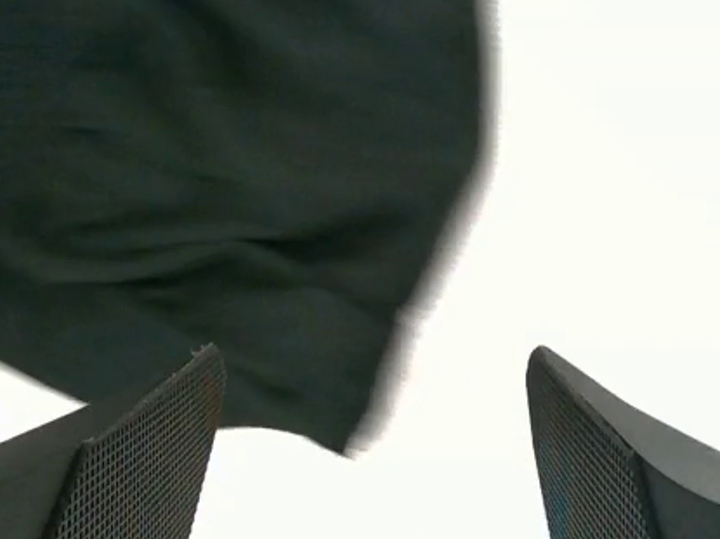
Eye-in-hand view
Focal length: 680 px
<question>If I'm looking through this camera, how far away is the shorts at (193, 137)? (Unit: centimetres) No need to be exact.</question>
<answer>30</answer>
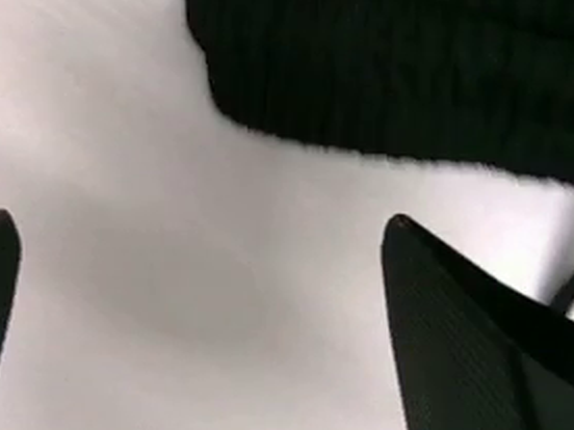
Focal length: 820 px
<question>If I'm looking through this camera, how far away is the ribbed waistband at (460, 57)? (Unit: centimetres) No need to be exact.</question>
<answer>18</answer>
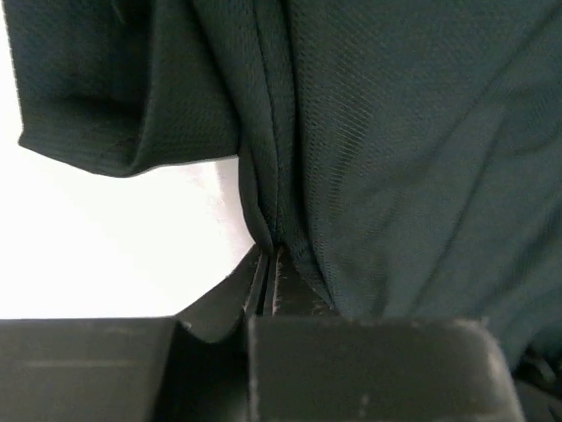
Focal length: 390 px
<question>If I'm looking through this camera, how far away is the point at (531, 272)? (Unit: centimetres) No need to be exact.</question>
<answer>20</answer>
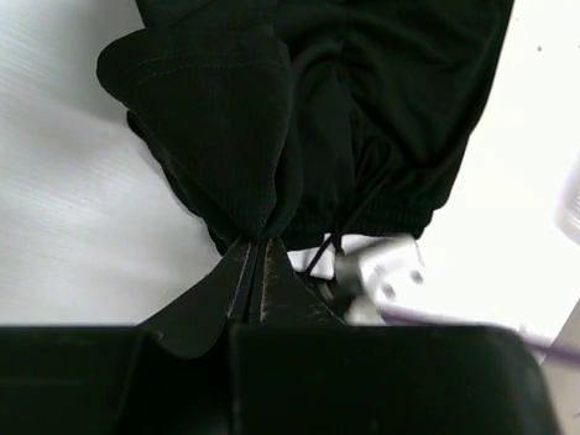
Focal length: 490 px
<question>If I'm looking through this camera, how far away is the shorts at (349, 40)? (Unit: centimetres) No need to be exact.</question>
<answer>41</answer>
